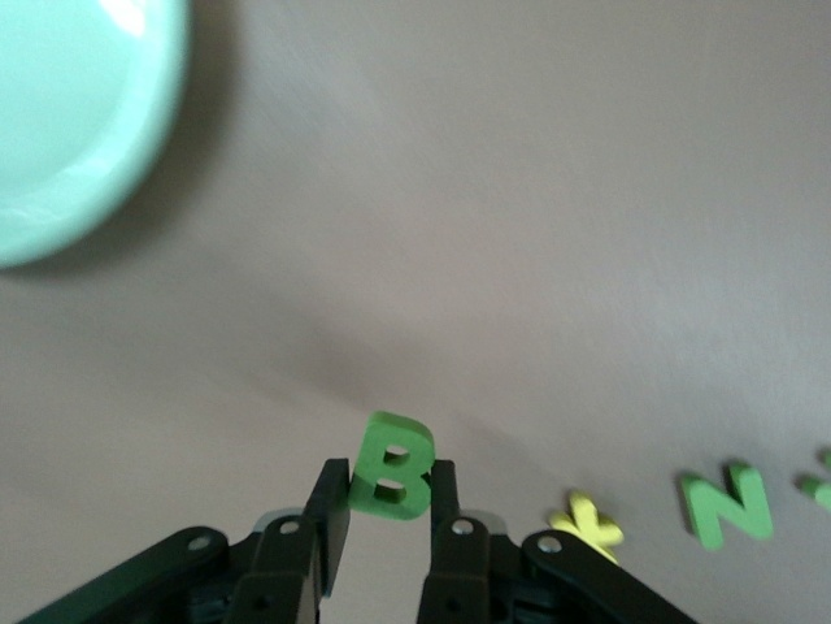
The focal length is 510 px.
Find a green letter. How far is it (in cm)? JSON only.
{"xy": [396, 458], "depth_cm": 15.6}
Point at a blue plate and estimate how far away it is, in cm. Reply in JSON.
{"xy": [91, 68], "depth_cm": 19.9}
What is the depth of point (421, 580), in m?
0.235
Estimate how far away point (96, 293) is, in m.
0.221
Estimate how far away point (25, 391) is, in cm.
23.3
